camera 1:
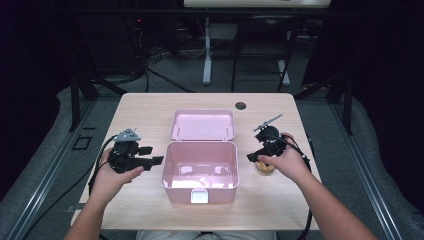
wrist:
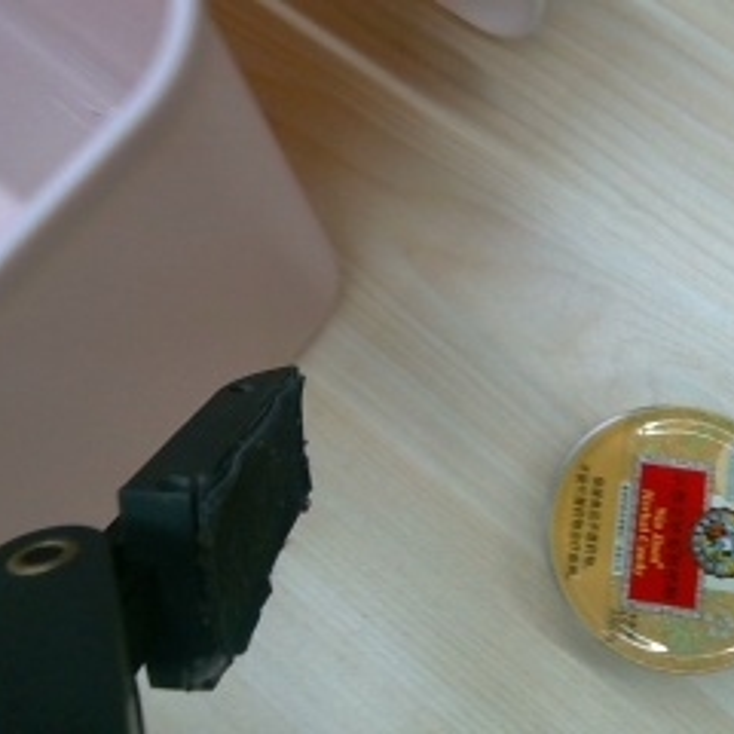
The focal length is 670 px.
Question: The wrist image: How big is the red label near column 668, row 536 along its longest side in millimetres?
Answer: roughly 36 millimeters

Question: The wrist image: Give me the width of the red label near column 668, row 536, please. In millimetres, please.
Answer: roughly 15 millimeters

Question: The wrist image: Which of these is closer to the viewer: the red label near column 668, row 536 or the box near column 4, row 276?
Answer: the box

